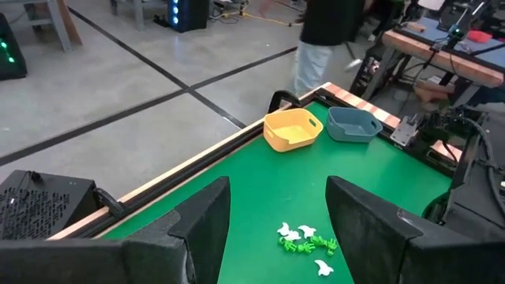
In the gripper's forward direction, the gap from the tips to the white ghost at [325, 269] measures 271 millimeters.
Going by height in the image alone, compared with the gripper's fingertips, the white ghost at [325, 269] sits lower.
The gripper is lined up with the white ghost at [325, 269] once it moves 120 millimeters right and 325 millimeters down.
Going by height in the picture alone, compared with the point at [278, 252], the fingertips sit higher.
